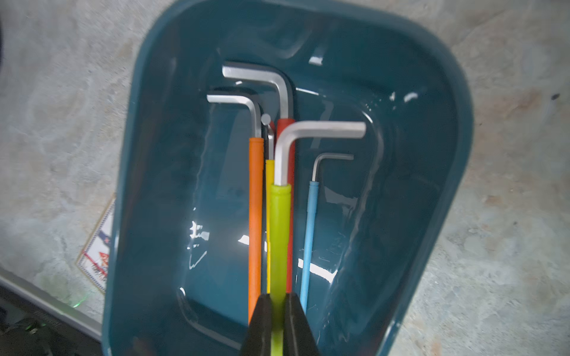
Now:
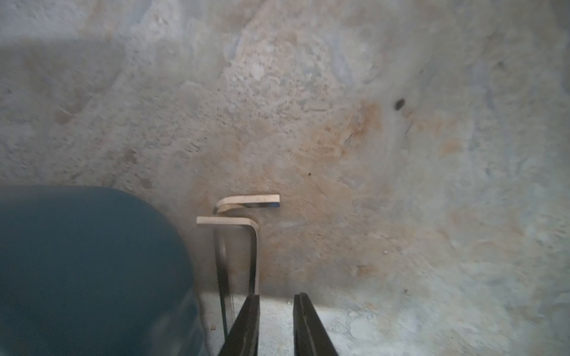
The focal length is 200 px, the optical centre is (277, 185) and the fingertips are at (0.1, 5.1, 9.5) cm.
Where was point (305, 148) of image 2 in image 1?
[484, 107]
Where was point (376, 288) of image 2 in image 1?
[495, 215]
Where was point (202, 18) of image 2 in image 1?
[453, 13]
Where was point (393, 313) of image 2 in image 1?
[500, 237]
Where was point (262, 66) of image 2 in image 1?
[478, 50]
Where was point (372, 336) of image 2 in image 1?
[479, 252]
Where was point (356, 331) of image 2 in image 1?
[468, 245]
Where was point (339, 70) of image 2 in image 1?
[525, 66]
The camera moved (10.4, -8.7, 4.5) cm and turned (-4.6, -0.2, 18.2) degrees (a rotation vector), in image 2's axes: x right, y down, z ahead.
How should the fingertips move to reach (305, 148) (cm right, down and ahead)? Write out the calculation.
In image 1: (484, 107)
Lens distortion: small
Without the rotation = (484, 107) rotated by (4.6, 0.2, -18.2) degrees = (457, 23)
Parallax in x = 457 − 305 = 152 px
Pixels from centre = 457 − 277 = 180 px
Depth = (focal length × move right − pixels from centre × move ahead) / parallax = (200 × 10.4 − 180 × 4.5) / 152 = (2080 − 810) / 152 = 1270 / 152 = 8.4 cm
Right of the camera = (x − centre x) × depth / focal length = (305 − 277) × 8.4 / 200 = 1.2 cm
Down from the camera = (y − centre y) × depth / focal length = (148 − 185) × 8.4 / 200 = -1.6 cm
Offset = (right, down, depth) − fingertips = (1.2, -1.6, 8.4) − (0.1, 5.1, 9.5) = (1.1, -6.7, -1.1) cm
Would closing now pinch that exact spot? no
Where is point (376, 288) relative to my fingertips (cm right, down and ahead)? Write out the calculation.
In image 1: (495, 215)
Lens distortion: small
Without the rotation = (495, 215) rotated by (4.6, 0.2, -18.2) degrees = (494, 129)
Parallax in y = 129 − 288 = -159 px
Pixels from centre = 129 − 185 = -56 px
Depth = (focal length × move down − pixels from centre × move ahead) / parallax = (200 × (-8.7) − (-56) × 4.5) / (-159) = (-1740 − (-252)) / (-159) = -1488 / (-159) = 9.4 cm
Right of the camera ≈ 4.6 cm
Down from the camera ≈ 4.5 cm
Offset = (right, down, depth) − fingertips = (4.6, 4.5, 9.4) − (0.1, 5.1, 9.5) = (4.5, -0.6, -0.1) cm
Would closing now pinch that exact spot? maybe
